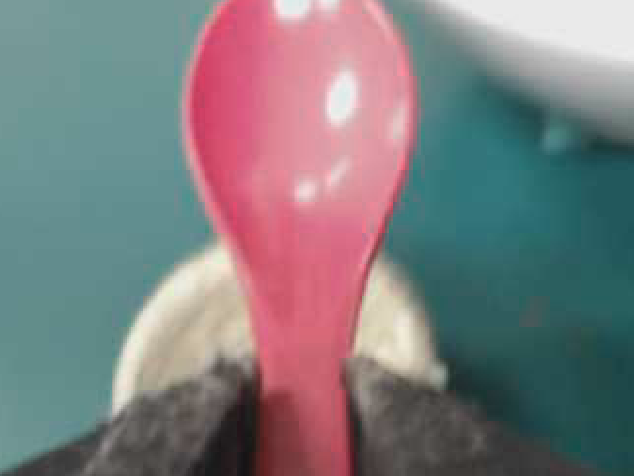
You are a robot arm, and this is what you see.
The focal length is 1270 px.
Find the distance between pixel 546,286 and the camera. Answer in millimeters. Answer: 284 millimeters.
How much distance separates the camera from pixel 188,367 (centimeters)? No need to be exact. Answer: 26 centimeters.
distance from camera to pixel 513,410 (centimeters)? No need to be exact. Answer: 27 centimeters.
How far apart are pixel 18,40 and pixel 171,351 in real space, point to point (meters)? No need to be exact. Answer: 0.14 meters.
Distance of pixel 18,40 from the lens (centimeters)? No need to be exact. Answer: 35 centimeters.
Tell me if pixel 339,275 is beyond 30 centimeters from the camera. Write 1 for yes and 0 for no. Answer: 0
